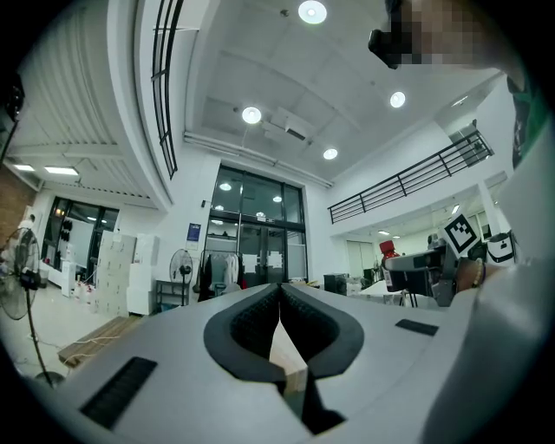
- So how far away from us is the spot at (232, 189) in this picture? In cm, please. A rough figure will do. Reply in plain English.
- Looking through the camera, the spot at (232, 189) is about 463 cm away.
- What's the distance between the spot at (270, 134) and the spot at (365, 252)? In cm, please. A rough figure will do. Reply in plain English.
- The vector from the spot at (270, 134) to the spot at (365, 252) has a length of 877 cm.
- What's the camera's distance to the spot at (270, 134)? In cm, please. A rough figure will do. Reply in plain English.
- The camera is separated from the spot at (270, 134) by 426 cm.
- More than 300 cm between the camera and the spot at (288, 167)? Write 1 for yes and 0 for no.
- 1
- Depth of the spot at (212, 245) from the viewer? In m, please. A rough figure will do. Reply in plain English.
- Seen from the camera, the spot at (212, 245) lies at a depth of 3.68 m.
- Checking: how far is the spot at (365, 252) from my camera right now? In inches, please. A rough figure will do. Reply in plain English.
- From the viewpoint of this photo, the spot at (365, 252) is 307 in away.
